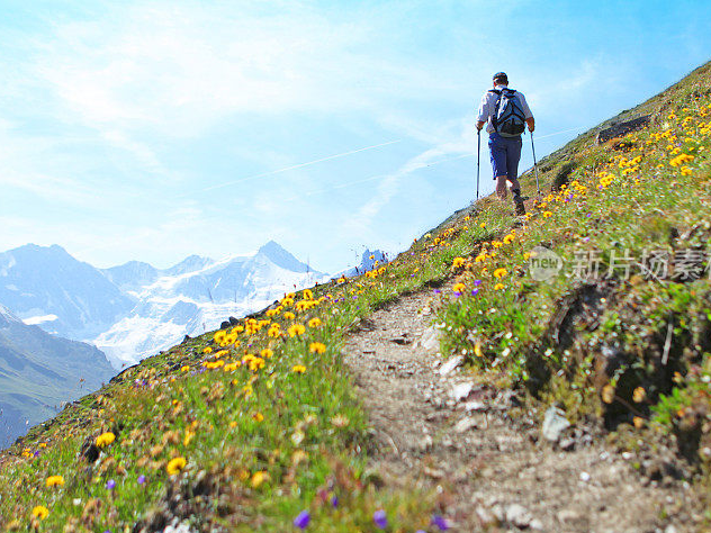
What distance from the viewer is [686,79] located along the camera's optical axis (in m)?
37.9

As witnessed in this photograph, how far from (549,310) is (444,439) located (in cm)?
193

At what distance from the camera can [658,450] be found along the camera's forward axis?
12.9 ft

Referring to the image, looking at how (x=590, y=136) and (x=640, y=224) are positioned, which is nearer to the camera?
(x=640, y=224)

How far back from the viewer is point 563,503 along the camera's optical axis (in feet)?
12.1

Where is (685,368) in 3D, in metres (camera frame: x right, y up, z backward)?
(2.84, -0.88, -4.28)

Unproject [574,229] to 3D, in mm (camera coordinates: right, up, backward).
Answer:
(3166, 531, -7104)

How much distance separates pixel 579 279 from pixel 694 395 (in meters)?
1.74

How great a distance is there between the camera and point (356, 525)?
3.03 m

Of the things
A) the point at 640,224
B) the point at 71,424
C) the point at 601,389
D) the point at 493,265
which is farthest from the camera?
the point at 71,424

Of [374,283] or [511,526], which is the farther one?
[374,283]

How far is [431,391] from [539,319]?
1.47 meters

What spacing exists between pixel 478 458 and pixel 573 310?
1992mm

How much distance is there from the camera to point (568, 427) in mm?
4529

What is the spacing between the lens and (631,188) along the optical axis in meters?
7.61

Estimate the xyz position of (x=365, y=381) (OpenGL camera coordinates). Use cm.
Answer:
(10, -137, -566)

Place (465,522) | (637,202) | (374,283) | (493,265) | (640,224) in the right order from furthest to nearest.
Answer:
(374,283) → (493,265) → (637,202) → (640,224) → (465,522)

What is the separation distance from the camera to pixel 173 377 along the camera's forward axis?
8458mm

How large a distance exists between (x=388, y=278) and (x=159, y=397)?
627cm

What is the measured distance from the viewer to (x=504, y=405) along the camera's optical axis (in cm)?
512

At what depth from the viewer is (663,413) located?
4.05 metres

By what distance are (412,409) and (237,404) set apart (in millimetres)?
1956

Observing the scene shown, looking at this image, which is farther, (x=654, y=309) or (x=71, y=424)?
(x=71, y=424)
